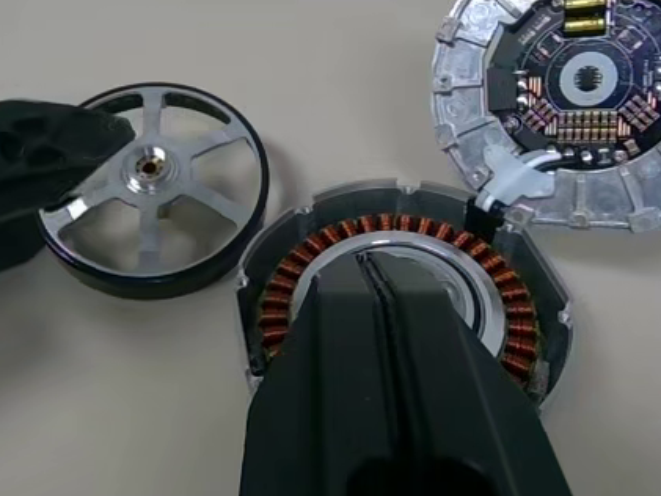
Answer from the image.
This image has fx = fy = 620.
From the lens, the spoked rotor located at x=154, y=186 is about 20.2 centimeters away.
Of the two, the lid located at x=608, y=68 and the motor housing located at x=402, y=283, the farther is the lid.
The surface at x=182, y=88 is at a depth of 22.3 centimeters.
